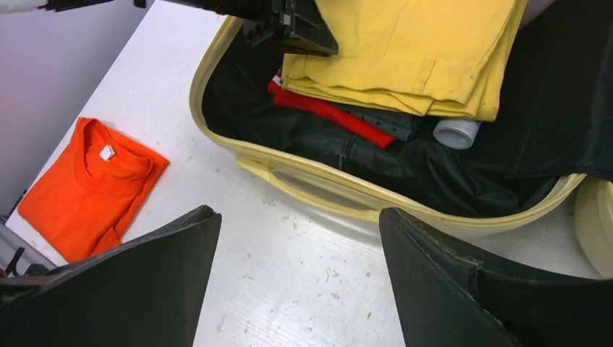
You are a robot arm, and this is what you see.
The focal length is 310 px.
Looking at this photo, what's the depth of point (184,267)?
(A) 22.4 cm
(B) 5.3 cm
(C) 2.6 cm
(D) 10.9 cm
D
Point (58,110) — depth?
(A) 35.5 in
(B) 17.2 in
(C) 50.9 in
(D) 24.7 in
D
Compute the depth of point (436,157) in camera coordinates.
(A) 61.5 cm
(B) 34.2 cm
B
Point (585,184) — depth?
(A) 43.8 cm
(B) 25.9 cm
B
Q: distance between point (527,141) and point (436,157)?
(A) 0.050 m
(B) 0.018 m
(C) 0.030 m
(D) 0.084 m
D
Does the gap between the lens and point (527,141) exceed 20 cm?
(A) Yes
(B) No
A
